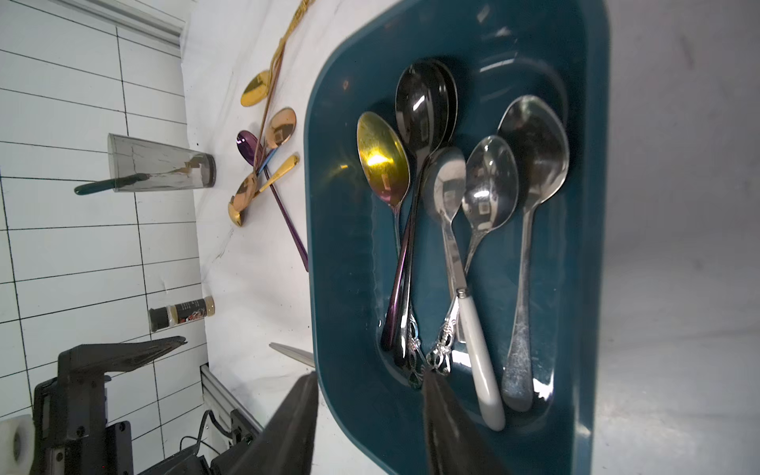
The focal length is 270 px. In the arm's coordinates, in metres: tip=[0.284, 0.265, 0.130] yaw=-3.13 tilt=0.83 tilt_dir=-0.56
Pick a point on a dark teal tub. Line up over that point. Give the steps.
Dark teal tub: pixel (515, 48)
Spot straight below the gripper: (479, 315)
Error right in the picture: about 0.020 m
Error up in the picture: about 0.141 m
Picture right, in the arm's axes = (cos(yaw), sin(yaw)) = (cos(-3.13), sin(-3.13)) = (-1.000, -0.012)
Picture up, in the arm's axes = (-sin(yaw), cos(yaw)) = (0.012, -1.000)
Move = error right * picture right + error up * picture up = 0.020 * (-1.000, -0.012) + 0.141 * (0.012, -1.000) = (-0.018, -0.141) m
Goal = tip + move = (0.284, 0.265) + (-0.018, -0.141) = (0.266, 0.124) m
Length of the move = sqrt((-0.018)^2 + (-0.141)^2) = 0.142 m
Lined up before moving (within 0.02 m)? 0.142 >= 0.02, so no
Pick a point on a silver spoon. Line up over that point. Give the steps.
Silver spoon: pixel (531, 129)
Spot straight below the gripper: (479, 315)
Error right in the picture: about 0.029 m
Error up in the picture: about 0.099 m
Picture right, in the arm's axes = (cos(yaw), sin(yaw)) = (cos(-3.13), sin(-3.13)) = (-1.000, -0.012)
Picture up, in the arm's axes = (-sin(yaw), cos(yaw)) = (0.012, -1.000)
Move = error right * picture right + error up * picture up = 0.029 * (-1.000, -0.012) + 0.099 * (0.012, -1.000) = (-0.028, -0.099) m
Goal = tip + move = (0.284, 0.265) + (-0.028, -0.099) = (0.256, 0.166) m
Length of the move = sqrt((-0.028)^2 + (-0.099)^2) = 0.103 m
Lined up before moving (within 0.02 m)? 0.103 >= 0.02, so no
